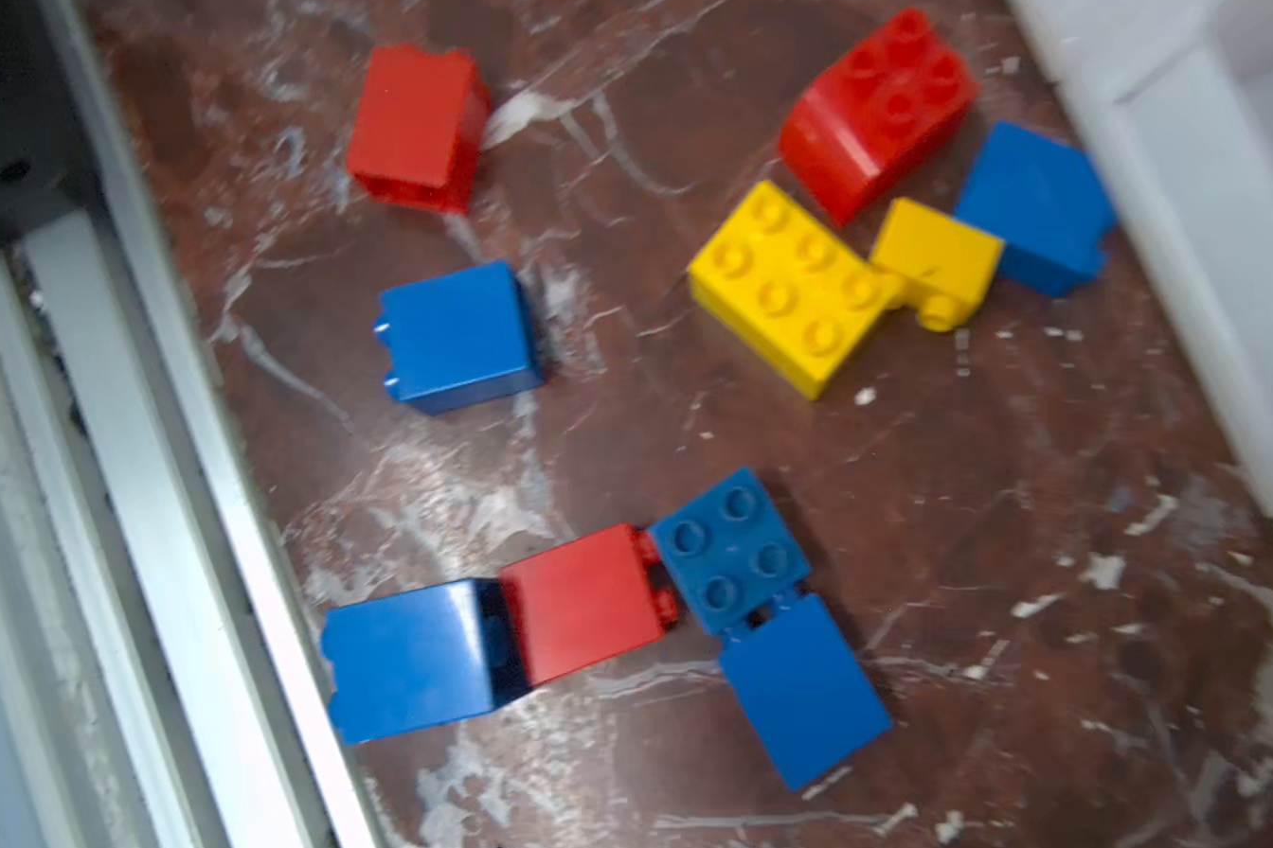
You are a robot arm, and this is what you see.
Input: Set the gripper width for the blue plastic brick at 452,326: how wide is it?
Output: I'd put it at 4.1 cm.
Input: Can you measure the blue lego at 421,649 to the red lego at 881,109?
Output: roughly 18.2 cm
